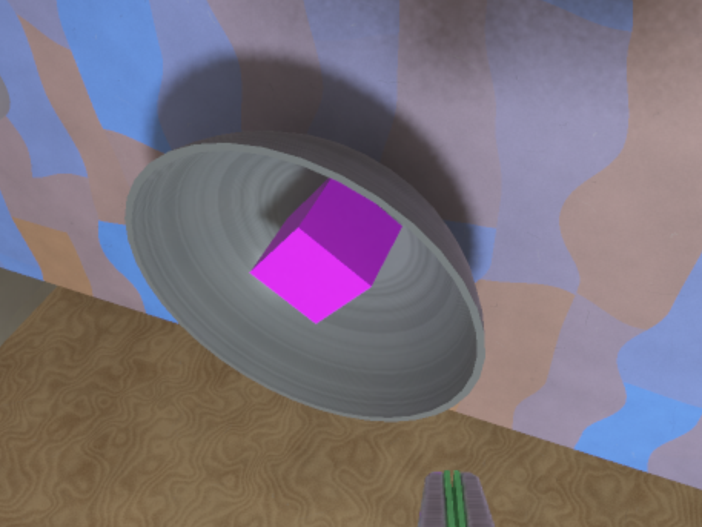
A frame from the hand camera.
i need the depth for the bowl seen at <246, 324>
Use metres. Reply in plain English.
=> The bowl seen at <246, 324> is at a depth of 0.322m.
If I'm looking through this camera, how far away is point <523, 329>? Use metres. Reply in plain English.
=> Point <523, 329> lies at roughly 0.295m from the camera.
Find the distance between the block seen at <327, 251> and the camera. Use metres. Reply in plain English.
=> Along the camera's viewing axis, the block seen at <327, 251> is 0.247m out.
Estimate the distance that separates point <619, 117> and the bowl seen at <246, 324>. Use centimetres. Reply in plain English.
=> The direct distance between point <619, 117> and the bowl seen at <246, 324> works out to 19.3cm.
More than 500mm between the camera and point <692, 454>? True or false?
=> false
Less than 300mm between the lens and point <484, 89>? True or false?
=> true
